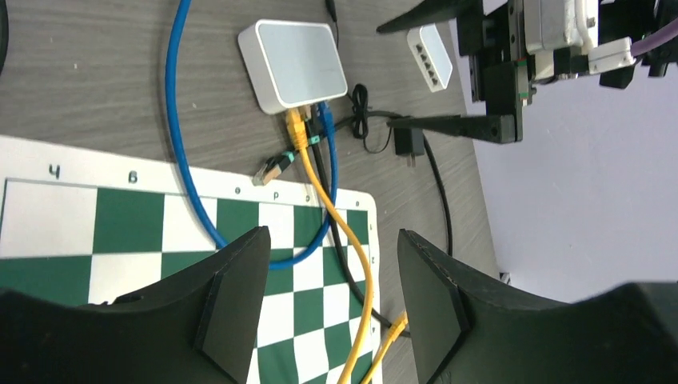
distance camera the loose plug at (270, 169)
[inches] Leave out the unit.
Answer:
11.1
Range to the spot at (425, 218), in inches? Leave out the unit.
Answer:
19.7
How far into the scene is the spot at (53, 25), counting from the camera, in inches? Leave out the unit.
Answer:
7.3
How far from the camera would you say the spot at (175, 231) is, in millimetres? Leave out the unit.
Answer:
223
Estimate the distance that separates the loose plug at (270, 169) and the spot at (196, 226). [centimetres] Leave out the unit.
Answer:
7.5
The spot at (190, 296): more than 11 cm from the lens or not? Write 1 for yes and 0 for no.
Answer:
0
